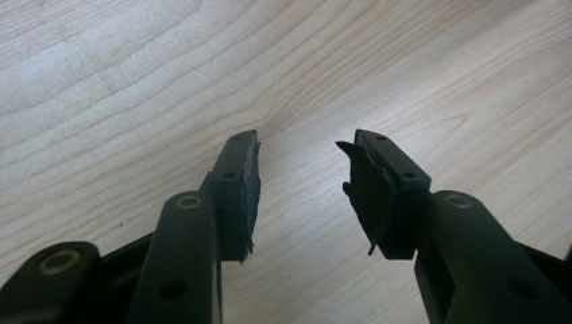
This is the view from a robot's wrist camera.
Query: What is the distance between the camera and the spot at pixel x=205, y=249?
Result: 6.1 centimeters
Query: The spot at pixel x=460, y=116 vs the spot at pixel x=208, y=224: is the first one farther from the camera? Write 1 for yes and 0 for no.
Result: 1
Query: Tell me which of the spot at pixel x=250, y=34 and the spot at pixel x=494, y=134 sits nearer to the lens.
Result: the spot at pixel x=250, y=34
